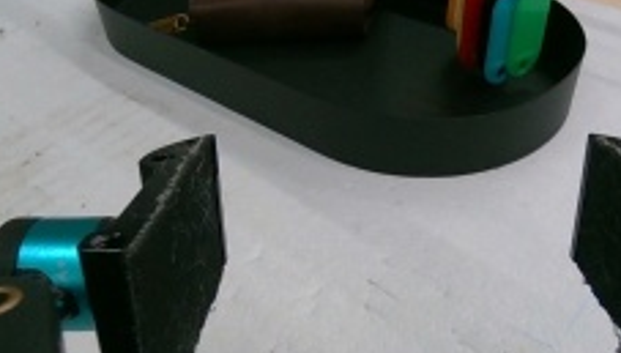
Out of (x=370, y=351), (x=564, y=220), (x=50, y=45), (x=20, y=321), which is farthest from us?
(x=50, y=45)

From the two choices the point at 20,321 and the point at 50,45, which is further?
the point at 50,45

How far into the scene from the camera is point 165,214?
0.09 metres

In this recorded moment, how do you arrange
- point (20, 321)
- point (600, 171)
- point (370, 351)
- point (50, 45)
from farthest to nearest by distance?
point (50, 45), point (370, 351), point (600, 171), point (20, 321)

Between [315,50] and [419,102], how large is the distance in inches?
3.04

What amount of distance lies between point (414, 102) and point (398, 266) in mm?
107

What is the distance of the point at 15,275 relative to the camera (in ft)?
0.27

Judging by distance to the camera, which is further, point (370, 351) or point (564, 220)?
point (564, 220)

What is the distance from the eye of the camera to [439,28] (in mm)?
351

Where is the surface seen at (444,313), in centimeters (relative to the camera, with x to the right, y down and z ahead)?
(4.5, 4.6, 19.6)

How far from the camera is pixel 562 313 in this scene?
192mm

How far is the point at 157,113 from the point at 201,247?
0.21m

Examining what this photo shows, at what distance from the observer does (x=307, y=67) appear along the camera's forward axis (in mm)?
326

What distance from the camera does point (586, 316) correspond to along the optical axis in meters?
0.19

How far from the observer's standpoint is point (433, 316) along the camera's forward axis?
0.640ft

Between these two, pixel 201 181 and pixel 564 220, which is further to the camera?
pixel 564 220

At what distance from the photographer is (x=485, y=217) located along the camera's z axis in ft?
0.75

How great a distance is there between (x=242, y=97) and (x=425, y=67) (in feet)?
0.33

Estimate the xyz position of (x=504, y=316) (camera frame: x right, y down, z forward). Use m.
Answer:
(0.065, 0.047, 0.193)

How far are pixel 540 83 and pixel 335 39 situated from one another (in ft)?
0.39

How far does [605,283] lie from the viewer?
9.4 cm

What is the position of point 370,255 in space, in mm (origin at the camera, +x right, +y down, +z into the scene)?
(23, 29, 218)

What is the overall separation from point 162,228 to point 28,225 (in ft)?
0.08
